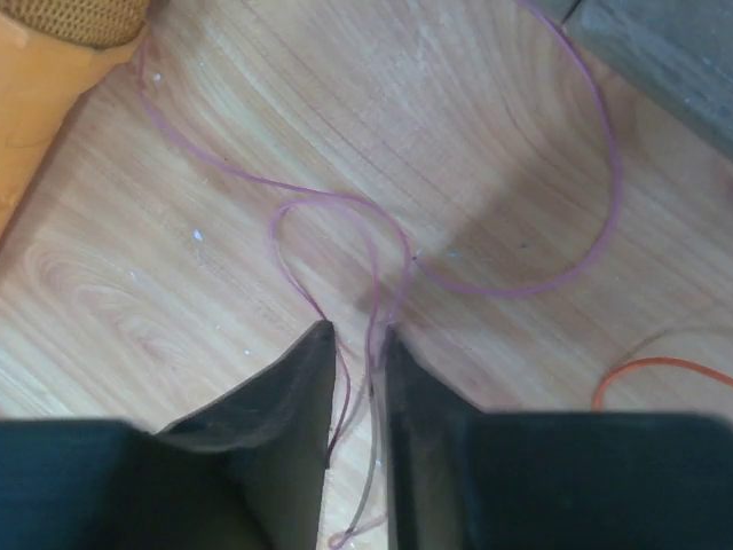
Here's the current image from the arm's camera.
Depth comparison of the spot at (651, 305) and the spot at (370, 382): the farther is the spot at (370, 382).
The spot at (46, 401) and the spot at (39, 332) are 2 inches apart.
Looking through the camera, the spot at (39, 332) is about 9 inches away.
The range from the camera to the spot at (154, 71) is 6 inches.
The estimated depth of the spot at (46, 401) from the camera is 10 inches.
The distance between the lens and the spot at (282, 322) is 7 inches.
